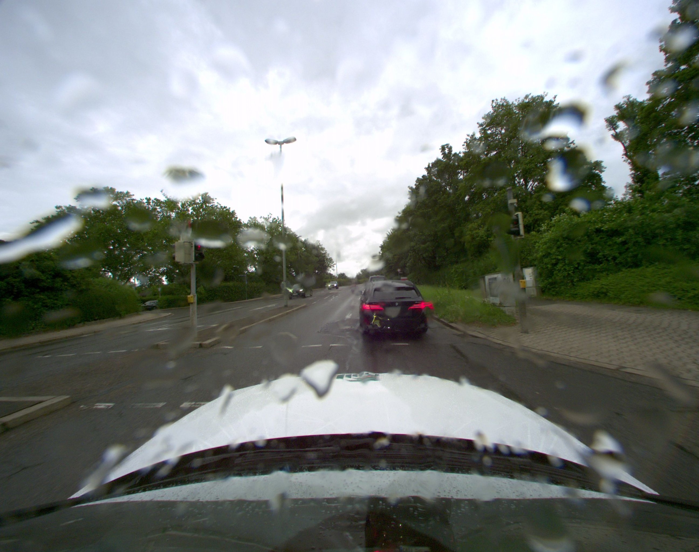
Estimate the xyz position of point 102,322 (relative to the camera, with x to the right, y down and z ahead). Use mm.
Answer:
(-13683, 2573, 14225)

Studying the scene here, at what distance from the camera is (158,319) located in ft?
52.4

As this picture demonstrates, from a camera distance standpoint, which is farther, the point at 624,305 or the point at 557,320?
the point at 624,305

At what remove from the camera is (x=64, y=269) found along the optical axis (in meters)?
12.5

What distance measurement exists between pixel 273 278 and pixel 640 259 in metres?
39.1

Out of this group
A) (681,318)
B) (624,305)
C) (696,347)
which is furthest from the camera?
(624,305)

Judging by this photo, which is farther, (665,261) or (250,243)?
(250,243)

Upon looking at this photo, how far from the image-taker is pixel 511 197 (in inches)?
263

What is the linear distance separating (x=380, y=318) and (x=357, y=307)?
0.62 m

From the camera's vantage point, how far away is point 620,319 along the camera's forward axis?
6.78 metres

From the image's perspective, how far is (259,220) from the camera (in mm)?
41888

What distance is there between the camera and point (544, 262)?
12.1 metres

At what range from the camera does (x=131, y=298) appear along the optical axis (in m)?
17.8

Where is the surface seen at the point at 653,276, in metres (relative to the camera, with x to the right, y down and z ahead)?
(9.76, 0.05, 8.55)

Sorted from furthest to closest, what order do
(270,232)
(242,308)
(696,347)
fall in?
(270,232) → (242,308) → (696,347)

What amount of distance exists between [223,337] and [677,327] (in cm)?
1092

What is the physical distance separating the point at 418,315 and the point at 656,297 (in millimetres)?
8078

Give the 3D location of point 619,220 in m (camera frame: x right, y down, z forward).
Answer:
(9.96, -2.01, 9.83)

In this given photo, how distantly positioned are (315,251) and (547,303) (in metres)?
58.8

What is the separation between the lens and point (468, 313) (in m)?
8.30

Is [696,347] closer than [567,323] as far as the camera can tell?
Yes

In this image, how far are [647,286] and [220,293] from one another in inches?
1438

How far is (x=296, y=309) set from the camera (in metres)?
14.3
